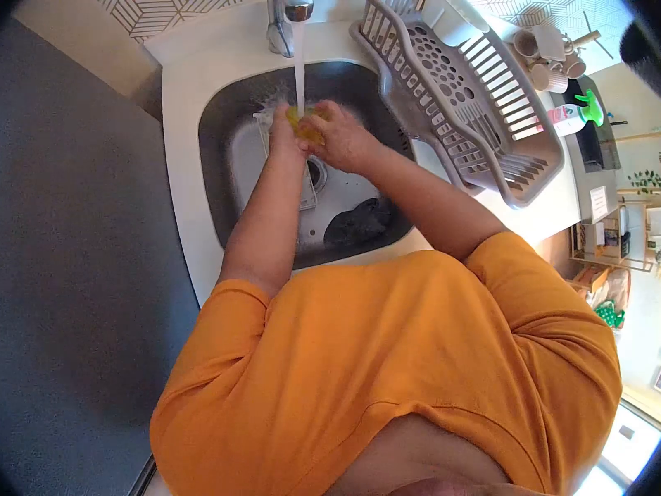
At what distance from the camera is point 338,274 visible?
25.6cm

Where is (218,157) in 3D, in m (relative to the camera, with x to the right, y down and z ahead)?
(-0.271, -0.220, 0.546)

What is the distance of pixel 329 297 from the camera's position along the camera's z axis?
23.0cm

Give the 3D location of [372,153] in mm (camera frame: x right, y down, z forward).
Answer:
(61, -135, 342)

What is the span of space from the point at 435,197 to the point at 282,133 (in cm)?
26.3

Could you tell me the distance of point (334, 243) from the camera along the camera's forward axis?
0.617 metres

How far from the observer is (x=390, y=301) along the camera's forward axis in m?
0.214

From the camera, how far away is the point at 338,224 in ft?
1.983

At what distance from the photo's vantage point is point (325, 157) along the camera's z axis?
367 mm

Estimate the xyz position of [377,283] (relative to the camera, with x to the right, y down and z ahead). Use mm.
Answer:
(44, 33, 235)

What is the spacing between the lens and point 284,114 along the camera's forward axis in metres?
0.401

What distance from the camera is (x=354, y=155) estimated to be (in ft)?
1.140

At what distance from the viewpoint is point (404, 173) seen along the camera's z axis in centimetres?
32.7
